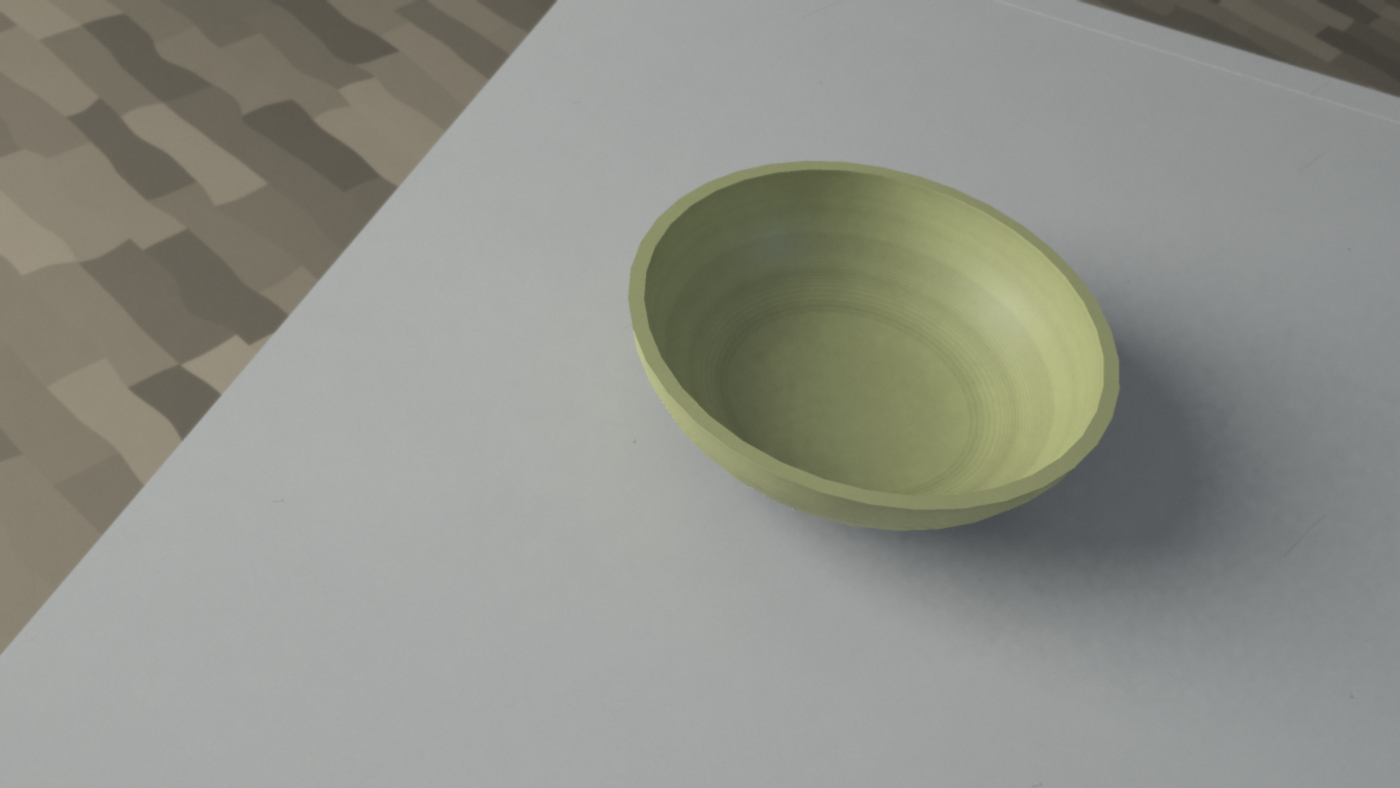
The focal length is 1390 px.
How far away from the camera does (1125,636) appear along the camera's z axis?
255 mm

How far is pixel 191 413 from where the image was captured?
2.990ft

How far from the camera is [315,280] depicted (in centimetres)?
101.4

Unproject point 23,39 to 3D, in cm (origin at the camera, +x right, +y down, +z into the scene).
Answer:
(-56.6, -29.6, 116.0)

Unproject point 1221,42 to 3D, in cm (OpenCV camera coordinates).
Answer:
(54.6, -36.8, 145.4)

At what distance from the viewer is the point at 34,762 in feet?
0.684

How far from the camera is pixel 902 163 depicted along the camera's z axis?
34.7cm

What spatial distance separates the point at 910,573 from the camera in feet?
0.845

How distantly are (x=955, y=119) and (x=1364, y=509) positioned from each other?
14.2 cm

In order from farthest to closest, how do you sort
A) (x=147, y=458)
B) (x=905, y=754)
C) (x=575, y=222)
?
(x=147, y=458) > (x=575, y=222) > (x=905, y=754)

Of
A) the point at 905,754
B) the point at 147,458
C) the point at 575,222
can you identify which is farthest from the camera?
the point at 147,458

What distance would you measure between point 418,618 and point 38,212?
0.916 m

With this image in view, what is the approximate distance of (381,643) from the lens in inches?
9.09

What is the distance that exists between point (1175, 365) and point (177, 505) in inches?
8.25

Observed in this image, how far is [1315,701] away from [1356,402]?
0.284 feet

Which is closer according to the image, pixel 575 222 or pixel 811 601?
pixel 811 601

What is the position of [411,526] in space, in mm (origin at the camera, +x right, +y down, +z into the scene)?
(-52, 24, 248)

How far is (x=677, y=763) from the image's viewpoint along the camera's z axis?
0.734 feet

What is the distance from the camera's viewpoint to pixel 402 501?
252 mm

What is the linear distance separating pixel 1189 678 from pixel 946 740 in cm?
5.0

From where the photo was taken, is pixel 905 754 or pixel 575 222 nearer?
pixel 905 754

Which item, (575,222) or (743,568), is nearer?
(743,568)

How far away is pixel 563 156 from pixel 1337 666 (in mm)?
198
